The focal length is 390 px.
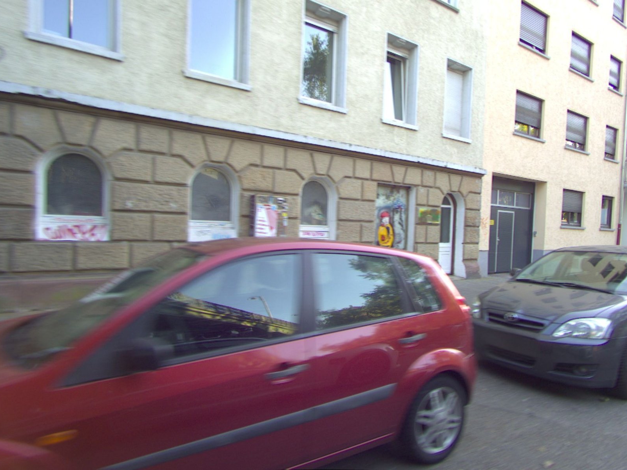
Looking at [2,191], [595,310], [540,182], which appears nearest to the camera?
[595,310]

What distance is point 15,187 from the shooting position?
552cm

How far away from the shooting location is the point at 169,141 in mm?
6586

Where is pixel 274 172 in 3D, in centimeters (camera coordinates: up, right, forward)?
(120, -77, 766)

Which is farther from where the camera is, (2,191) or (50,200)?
(50,200)

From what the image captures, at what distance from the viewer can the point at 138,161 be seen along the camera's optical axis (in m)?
6.36

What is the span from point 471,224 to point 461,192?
102 cm

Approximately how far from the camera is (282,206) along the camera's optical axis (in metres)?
7.48

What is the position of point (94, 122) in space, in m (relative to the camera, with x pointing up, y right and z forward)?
(1.66, -3.34, 6.00)

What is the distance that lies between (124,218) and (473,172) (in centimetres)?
906

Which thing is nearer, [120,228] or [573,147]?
[120,228]

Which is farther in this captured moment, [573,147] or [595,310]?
[573,147]

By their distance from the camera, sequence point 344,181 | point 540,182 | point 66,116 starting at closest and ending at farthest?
point 66,116
point 344,181
point 540,182

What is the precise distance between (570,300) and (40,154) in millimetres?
7254

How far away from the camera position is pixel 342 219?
8676 millimetres

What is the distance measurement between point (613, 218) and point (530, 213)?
236 inches

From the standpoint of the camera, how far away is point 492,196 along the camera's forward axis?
12.4 metres

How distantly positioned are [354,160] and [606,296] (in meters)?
5.71

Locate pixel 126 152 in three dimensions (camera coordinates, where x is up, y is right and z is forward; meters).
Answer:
(1.27, -2.97, 6.25)

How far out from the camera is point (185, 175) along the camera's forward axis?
682 cm

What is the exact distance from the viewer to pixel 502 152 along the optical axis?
38.6ft

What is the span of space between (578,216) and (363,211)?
10.8 meters

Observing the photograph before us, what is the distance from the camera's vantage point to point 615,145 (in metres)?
16.1
